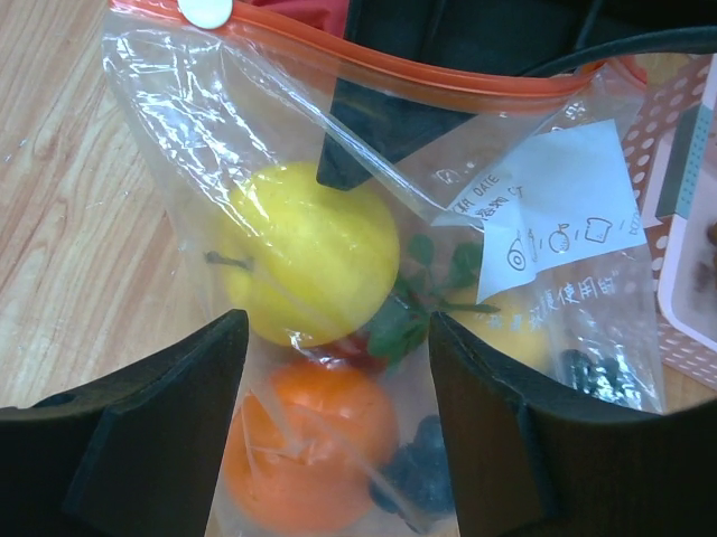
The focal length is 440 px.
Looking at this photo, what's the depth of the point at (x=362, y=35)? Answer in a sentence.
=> Relative to the camera, the point at (x=362, y=35) sits at a depth of 126 mm.
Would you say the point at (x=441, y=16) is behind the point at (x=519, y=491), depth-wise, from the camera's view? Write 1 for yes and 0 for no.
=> 1
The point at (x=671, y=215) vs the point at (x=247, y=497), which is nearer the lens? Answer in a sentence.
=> Measured from the camera, the closer of the point at (x=671, y=215) and the point at (x=247, y=497) is the point at (x=247, y=497).
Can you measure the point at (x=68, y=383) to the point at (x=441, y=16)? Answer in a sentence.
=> Measured in 3D, the distance from the point at (x=68, y=383) to the point at (x=441, y=16) is 234 mm.
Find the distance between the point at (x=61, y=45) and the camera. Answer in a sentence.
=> From where the picture was taken, the point at (x=61, y=45) is about 231 mm away.
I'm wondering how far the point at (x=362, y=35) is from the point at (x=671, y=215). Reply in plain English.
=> Straight-line distance, the point at (x=671, y=215) to the point at (x=362, y=35): 229 mm.
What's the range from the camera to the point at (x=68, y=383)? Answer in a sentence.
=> Measured from the camera, the point at (x=68, y=383) is 218 mm away.
